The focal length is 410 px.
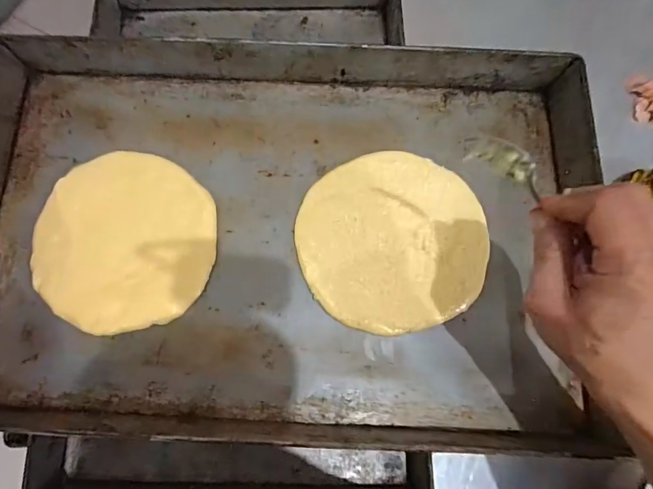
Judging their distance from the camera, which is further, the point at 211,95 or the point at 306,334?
the point at 211,95

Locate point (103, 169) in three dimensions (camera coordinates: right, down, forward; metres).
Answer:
(-0.258, -0.086, 0.455)

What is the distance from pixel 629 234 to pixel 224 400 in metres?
0.372

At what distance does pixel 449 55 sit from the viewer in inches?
19.22

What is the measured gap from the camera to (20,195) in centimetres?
45.8

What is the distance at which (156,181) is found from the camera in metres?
0.463

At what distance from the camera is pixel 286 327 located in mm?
444

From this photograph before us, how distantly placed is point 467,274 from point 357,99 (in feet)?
0.814

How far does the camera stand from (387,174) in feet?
1.572

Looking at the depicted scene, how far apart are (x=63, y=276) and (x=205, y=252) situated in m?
0.157

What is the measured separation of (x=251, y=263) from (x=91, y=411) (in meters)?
0.226

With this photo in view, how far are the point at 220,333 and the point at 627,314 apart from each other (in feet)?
1.137

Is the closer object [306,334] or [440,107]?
[306,334]

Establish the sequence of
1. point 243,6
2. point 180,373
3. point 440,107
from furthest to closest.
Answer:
point 243,6 → point 440,107 → point 180,373

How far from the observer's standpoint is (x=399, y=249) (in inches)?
18.15

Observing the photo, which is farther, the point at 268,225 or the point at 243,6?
the point at 243,6

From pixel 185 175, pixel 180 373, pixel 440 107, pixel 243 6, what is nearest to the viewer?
pixel 180 373

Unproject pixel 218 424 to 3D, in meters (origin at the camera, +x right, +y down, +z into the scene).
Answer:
(-0.114, 0.188, 0.420)

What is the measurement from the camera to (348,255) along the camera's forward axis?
459 mm

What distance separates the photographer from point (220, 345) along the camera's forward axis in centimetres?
43.8

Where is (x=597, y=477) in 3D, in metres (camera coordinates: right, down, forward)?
(0.330, 0.287, 0.541)

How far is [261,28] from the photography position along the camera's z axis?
0.621 m

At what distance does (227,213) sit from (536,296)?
0.317 metres
